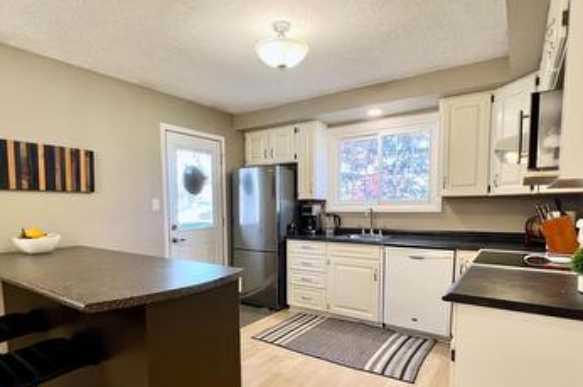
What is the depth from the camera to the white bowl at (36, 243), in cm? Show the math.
Opposite edges: (13, 243), (61, 239)
Physical size across the line of sight: about 32.9 cm
Apparent size = sqrt((61 - 13)^2 + (243 - 239)^2) = 48 px
Focal length: about 340 px
Depth = focal length * physical size / apparent size = 340 * 32.9 / 48 = 233.0 cm
